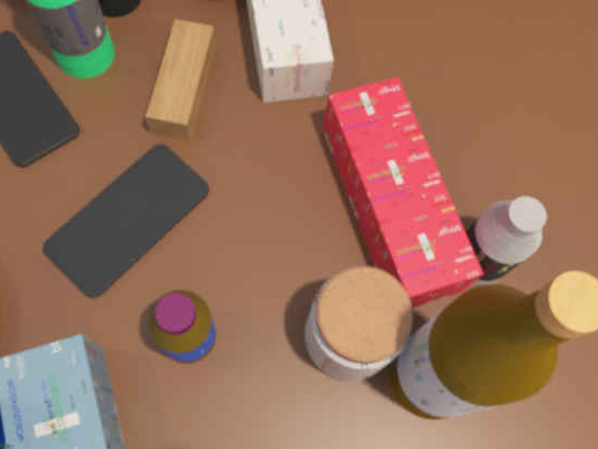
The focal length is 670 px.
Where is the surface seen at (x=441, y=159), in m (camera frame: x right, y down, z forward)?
(0.146, -0.067, 0.680)

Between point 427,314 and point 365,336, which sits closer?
point 365,336

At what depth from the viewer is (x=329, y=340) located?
0.506m

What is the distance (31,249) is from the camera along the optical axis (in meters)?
0.626

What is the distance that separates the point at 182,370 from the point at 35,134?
0.906 ft

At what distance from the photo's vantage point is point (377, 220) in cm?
58.4

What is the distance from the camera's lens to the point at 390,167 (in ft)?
1.967

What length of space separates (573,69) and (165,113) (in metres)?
0.440

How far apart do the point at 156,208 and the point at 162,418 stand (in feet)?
0.633

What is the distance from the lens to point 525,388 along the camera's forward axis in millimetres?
408

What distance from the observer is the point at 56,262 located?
0.615 meters

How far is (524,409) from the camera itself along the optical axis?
602 mm

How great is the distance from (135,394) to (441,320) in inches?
11.51

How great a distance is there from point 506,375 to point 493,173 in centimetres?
32.3

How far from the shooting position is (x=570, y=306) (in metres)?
0.322

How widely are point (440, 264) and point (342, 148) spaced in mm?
145

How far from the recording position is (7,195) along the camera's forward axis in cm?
64.2

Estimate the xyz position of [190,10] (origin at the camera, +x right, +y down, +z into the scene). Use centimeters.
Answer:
(-11.9, -23.4, 72.4)

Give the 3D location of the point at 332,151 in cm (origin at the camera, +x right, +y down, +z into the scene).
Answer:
(3.4, -7.3, 67.2)
